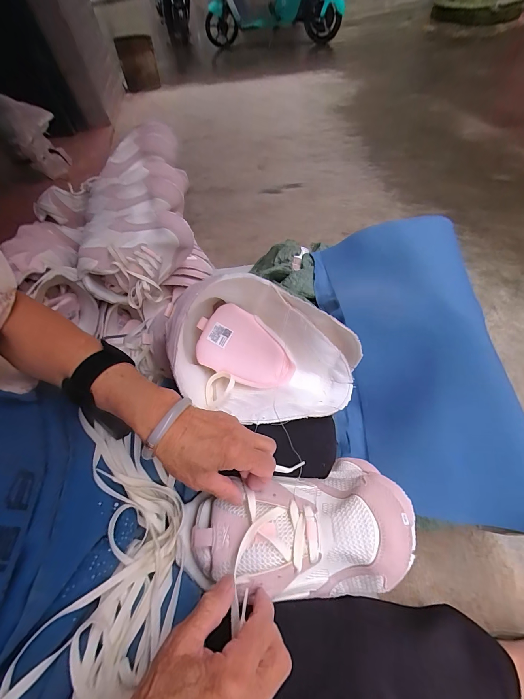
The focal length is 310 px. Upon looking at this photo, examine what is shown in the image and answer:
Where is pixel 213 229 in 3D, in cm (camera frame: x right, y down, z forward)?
(-20.3, -49.8, 127.3)

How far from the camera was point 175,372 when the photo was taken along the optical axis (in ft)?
1.08

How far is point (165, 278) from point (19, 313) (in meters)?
0.41

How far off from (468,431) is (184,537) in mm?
476

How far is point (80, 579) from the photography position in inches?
11.01

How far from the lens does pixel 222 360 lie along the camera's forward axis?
1.271ft

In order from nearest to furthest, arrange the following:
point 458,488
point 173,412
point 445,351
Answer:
point 173,412
point 458,488
point 445,351

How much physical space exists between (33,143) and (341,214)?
1626mm

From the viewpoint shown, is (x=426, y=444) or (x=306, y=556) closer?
(x=306, y=556)

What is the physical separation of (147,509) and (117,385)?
0.15 metres

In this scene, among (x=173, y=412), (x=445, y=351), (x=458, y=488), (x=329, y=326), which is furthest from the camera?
(x=445, y=351)

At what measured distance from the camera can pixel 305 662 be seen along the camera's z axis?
0.26m

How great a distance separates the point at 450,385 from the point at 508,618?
415 millimetres

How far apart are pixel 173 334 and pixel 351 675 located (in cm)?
34.1

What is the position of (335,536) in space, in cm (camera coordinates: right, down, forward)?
(6.9, 17.5, 28.6)

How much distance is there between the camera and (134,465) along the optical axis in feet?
1.13

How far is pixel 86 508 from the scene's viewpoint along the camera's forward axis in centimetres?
30.5

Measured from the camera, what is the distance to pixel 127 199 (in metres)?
0.60

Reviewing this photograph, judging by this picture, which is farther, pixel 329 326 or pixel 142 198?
pixel 142 198

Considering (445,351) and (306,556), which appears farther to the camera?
(445,351)

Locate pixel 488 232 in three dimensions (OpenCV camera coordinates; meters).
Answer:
(0.860, -0.443, 1.161)

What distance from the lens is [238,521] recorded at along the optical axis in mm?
302

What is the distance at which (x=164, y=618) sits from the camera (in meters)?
0.28
